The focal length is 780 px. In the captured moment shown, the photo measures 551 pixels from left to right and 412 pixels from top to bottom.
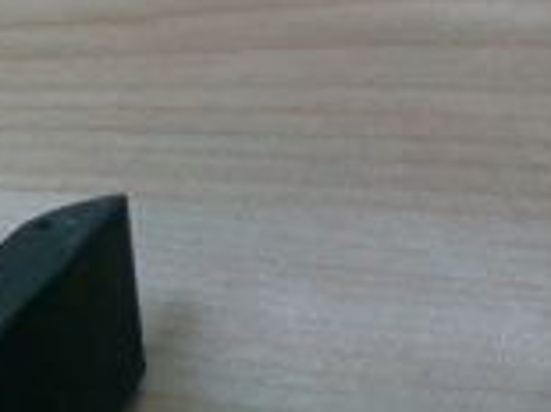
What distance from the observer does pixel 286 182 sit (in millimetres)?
116

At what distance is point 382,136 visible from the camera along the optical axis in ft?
0.386

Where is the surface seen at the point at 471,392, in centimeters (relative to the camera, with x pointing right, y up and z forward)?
(2.5, -2.4, 9.8)

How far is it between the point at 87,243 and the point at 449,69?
2.66 inches

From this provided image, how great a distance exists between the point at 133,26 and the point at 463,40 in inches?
2.17

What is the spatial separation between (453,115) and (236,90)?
35 mm

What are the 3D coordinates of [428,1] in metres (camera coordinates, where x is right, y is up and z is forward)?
(0.026, 0.035, 0.129)

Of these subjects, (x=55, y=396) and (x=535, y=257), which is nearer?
(x=55, y=396)

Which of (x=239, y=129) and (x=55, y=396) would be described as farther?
(x=239, y=129)

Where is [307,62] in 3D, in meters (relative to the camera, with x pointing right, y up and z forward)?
(0.006, 0.023, 0.126)

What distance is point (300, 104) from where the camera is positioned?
0.122m

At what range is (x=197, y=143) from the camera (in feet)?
0.397

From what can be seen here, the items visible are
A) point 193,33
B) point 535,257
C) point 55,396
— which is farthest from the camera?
point 193,33

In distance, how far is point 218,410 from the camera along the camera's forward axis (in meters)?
0.102

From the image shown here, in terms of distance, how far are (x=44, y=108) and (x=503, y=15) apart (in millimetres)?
76

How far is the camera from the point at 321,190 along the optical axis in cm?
11.5

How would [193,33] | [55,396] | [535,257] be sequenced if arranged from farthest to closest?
[193,33] → [535,257] → [55,396]

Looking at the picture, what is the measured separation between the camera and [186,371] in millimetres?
105

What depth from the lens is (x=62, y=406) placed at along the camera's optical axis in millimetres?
75

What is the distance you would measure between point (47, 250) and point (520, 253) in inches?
2.48

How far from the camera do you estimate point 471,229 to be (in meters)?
0.109
